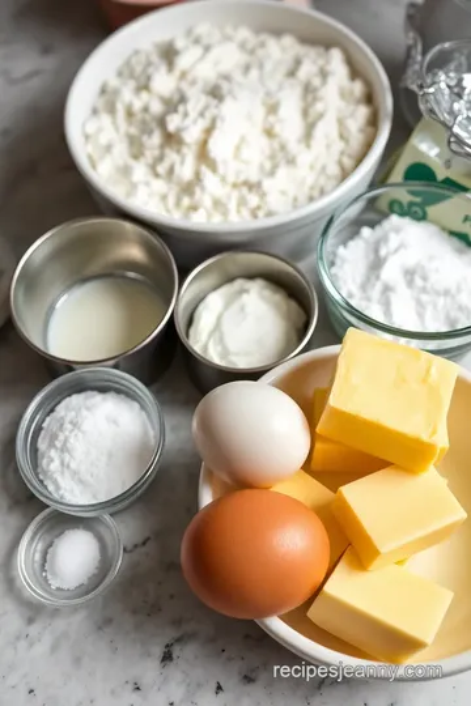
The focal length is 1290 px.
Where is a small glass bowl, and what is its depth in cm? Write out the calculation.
Position in the image: (51, 403)
Opposite edges: (34, 493), (135, 378)
Apparent span = √((135 − 34)² + (493 − 378)²) = 153 px
Actual span ≈ 6.6 cm
Depth = focal length × actual span ÷ apparent span = 1290 × 6.6 ÷ 153 = 55.6 cm
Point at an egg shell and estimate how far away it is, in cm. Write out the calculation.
Position in the image: (254, 553)
Opposite edges: (181, 560), (329, 548)
Apparent span = √((329 − 181)² + (560 − 548)²) = 148 px
Actual span ≈ 5.5 cm
Depth = focal length × actual span ÷ apparent span = 1290 × 5.5 ÷ 148 = 47.9 cm
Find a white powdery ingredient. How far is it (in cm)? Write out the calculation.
Position in the image: (230, 126)
Opposite edges: (87, 136), (372, 113)
Apparent span = √((372 − 87)² + (136 − 113)²) = 286 px
Actual span ≈ 13.0 cm
Depth = focal length × actual span ÷ apparent span = 1290 × 13.0 ÷ 286 = 58.6 cm
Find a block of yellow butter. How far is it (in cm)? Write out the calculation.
Position in the image: (380, 608)
Opposite edges: (317, 596), (441, 621)
Apparent span = √((441 − 317)² + (621 − 596)²) = 126 px
Actual span ≈ 4.7 cm
Depth = focal length × actual span ÷ apparent span = 1290 × 4.7 ÷ 126 = 48.1 cm
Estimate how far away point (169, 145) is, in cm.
58.4
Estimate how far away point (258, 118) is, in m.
0.582
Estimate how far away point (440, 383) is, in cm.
50.3
